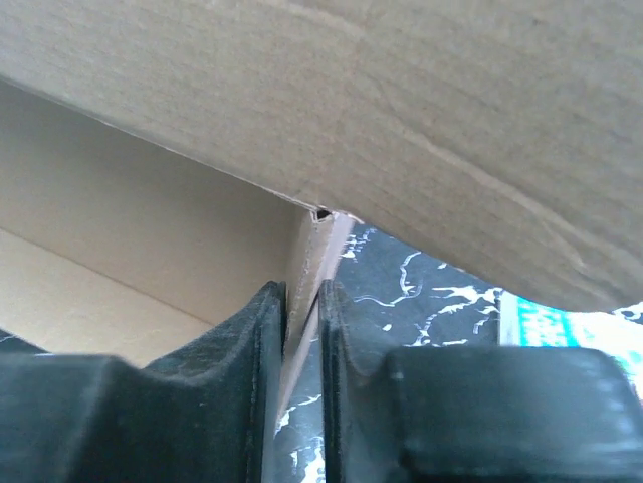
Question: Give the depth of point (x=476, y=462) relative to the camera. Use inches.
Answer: 1.2 inches

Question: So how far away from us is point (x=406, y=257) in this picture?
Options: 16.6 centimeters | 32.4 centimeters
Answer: 32.4 centimeters

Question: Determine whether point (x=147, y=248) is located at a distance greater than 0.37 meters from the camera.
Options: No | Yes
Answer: No

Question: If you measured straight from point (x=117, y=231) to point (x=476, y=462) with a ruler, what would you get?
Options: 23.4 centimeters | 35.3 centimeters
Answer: 23.4 centimeters

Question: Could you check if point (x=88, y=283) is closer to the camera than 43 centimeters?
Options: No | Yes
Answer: Yes

